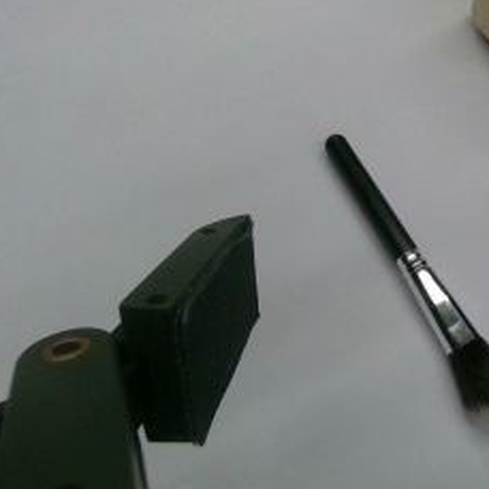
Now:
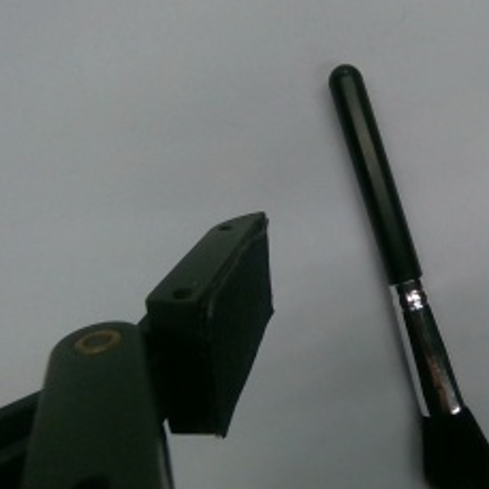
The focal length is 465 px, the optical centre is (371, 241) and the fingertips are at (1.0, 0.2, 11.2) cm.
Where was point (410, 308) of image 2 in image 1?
[413, 267]
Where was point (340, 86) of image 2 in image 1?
[335, 147]
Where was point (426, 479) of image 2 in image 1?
[466, 406]
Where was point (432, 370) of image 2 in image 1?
[445, 313]
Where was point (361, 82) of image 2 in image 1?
[348, 144]
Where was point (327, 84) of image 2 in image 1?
[323, 147]
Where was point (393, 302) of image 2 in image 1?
[403, 274]
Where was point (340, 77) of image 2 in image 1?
[334, 142]
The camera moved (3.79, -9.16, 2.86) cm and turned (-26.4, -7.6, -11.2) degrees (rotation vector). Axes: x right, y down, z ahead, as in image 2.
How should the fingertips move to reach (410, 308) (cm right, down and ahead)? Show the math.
Match in image 1: (413, 267)
Lens distortion: small
Without the rotation = (413, 267) rotated by (26.4, 7.6, 11.2) degrees = (499, 57)
Shift in y = 57 - 308 = -251 px
Pixels from centre = 57 - 241 = -184 px
Depth = (focal length * move down - pixels from centre * move ahead) / shift = (465 * (-9.16) - (-184) * 2.86) / (-251) = (-4259.4 - (-526.24)) / (-251) = -3733.16 / (-251) = 14.9 cm
Right of the camera = (x - centre x) * depth / focal length = (410 - 371) * 14.9 / 465 = 1.2 cm
Down from the camera = (y - centre y) * depth / focal length = (308 - 241) * 14.9 / 465 = 2.1 cm
From the fingertips = (right, down, depth) - fingertips = (1.2, 2.1, 14.9) - (1.0, 0.2, 11.2) = (0.2, 1.9, 3.7) cm
Between the fingers? no
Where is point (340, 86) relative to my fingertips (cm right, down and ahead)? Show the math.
Match in image 1: (335, 147)
Lens distortion: small
Without the rotation = (335, 147) rotated by (26.4, 7.6, 11.2) degrees = (445, -119)
Shift in y = -119 - 86 = -205 px
Pixels from centre = -119 - 241 = -360 px
Depth = (focal length * move down - pixels from centre * move ahead) / shift = (465 * (-9.16) - (-360) * 2.86) / (-205) = (-4259.4 - (-1029.6)) / (-205) = -3229.8 / (-205) = 15.8 cm
Right of the camera = (x - centre x) * depth / focal length = (340 - 371) * 15.8 / 465 = -1.1 cm
Down from the camera = (y - centre y) * depth / focal length = (86 - 241) * 15.8 / 465 = -5.3 cm
From the fingertips = (right, down, depth) - fingertips = (-1.1, -5.3, 15.8) - (1.0, 0.2, 11.2) = (-2.1, -5.5, 4.6) cm
Between the fingers? no
